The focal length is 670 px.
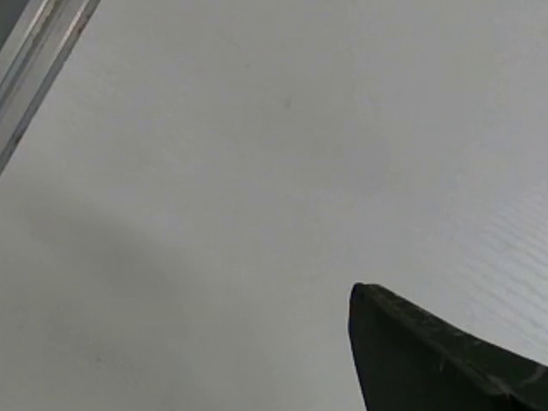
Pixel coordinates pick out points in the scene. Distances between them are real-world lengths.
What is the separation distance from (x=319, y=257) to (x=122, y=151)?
0.100 metres

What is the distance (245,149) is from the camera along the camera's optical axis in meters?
0.295

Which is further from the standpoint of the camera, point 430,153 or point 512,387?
point 430,153

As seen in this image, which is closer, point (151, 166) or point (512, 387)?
point (512, 387)

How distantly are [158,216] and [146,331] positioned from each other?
2.01 inches

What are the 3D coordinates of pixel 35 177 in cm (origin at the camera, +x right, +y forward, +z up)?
(-11.2, 30.4, 1.3)

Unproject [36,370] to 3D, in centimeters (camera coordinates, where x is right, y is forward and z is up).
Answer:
(-10.8, 29.2, -7.6)

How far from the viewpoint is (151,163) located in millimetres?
298

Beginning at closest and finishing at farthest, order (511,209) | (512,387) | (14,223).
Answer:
(512,387) < (511,209) < (14,223)

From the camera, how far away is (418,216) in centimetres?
28.4

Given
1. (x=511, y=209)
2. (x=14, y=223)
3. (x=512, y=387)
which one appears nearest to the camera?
(x=512, y=387)

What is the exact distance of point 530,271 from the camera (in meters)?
0.277

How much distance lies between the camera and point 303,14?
0.984ft

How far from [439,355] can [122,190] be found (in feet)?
0.715

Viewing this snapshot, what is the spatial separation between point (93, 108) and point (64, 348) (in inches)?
4.38

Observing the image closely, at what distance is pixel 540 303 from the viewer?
0.903 ft

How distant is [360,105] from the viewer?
292mm

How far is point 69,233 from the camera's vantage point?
298mm

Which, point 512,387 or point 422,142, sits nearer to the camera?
point 512,387

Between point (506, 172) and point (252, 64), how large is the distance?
11.4cm

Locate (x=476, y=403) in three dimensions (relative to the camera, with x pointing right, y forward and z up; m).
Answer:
(0.026, 0.092, -0.026)

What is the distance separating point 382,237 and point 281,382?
7.3 centimetres

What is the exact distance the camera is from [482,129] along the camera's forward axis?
28.6cm
